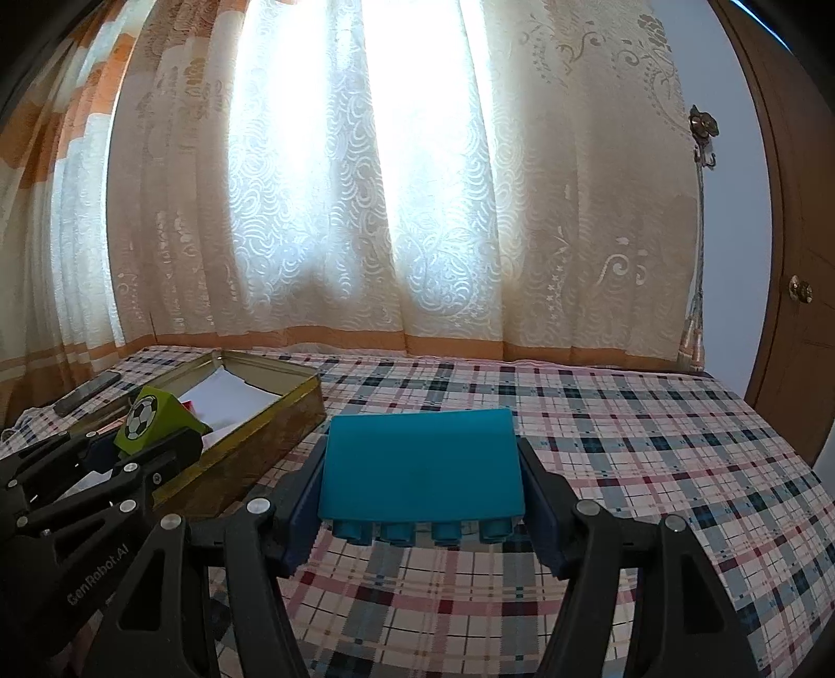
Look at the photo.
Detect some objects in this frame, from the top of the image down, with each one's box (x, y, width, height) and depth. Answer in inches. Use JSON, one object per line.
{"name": "gold cardboard box", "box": [71, 350, 255, 169], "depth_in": 7.7}
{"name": "white paper", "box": [179, 368, 101, 82], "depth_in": 12.8}

